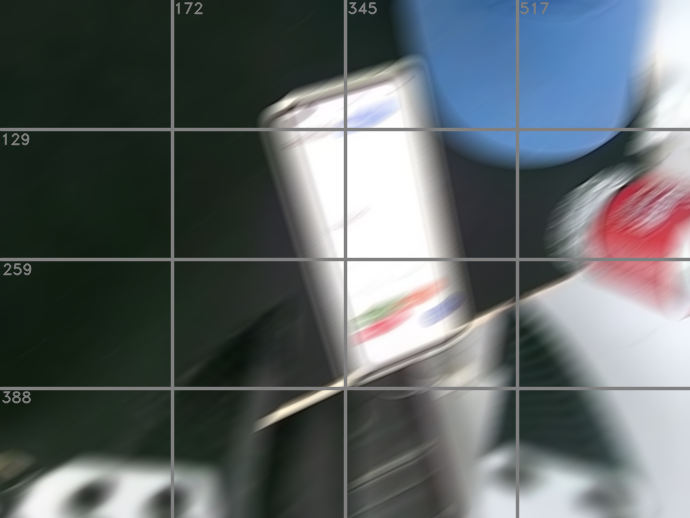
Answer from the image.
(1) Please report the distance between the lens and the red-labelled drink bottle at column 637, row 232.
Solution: That's 253 millimetres.
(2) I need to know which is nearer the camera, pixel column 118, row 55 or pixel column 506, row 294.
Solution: Pixel column 118, row 55, I think.
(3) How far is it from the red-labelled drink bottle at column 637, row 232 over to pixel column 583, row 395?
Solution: Just about 196 millimetres.
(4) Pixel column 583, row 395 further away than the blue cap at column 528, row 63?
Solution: no
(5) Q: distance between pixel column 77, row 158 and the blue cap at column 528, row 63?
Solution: Close to 214 millimetres.
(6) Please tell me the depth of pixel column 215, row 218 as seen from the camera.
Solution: The depth is 245 millimetres.
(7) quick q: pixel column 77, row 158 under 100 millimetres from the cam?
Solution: no
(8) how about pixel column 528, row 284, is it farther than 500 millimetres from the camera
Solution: no
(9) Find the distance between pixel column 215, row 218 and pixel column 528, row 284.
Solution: ~206 millimetres
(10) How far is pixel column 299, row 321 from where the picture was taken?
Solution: It's about 274 millimetres away.
